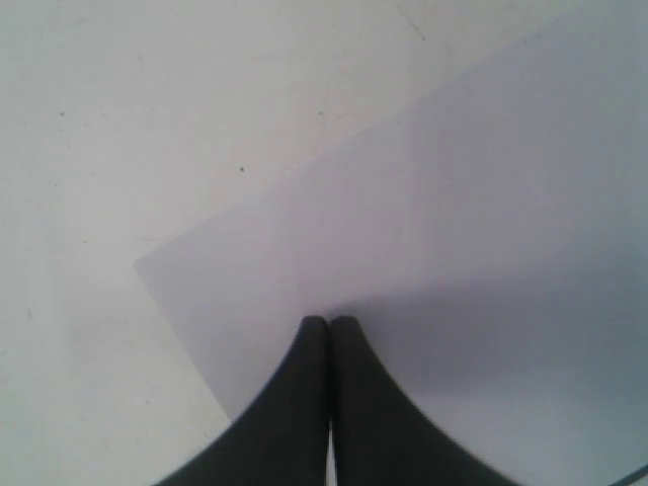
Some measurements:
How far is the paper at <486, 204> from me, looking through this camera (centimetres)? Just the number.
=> 12.1
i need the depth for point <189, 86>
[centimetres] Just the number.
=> 11.4
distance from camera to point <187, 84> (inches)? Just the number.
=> 4.5
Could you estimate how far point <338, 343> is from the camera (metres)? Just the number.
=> 0.100
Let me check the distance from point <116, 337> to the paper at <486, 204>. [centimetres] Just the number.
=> 9.4
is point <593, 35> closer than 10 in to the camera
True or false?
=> True
